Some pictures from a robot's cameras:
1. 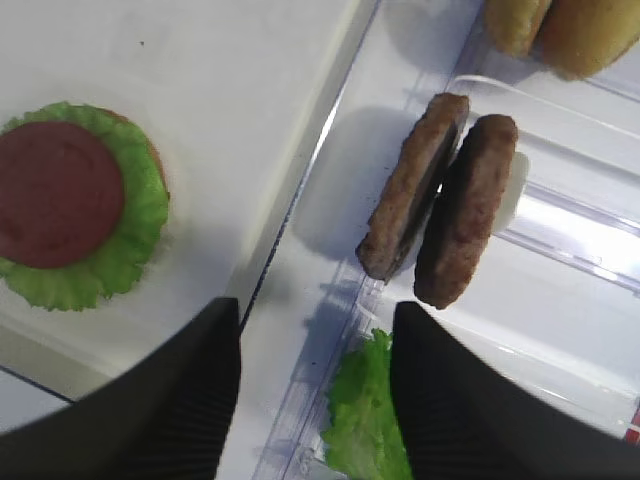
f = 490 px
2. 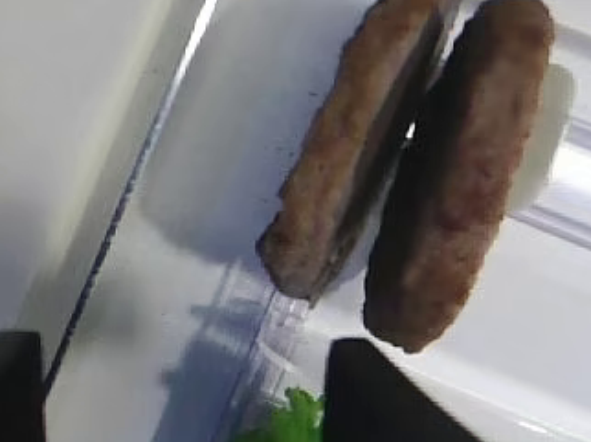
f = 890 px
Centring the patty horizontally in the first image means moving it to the left.
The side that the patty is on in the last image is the right.
